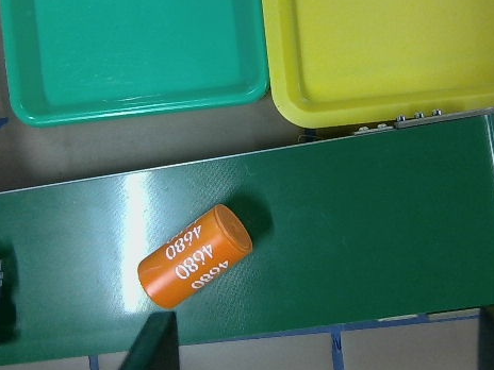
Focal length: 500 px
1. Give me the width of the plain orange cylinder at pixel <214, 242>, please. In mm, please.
46 millimeters
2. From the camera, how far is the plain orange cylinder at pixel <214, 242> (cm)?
37.9 centimeters
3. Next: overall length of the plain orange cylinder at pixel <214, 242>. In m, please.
0.094 meters
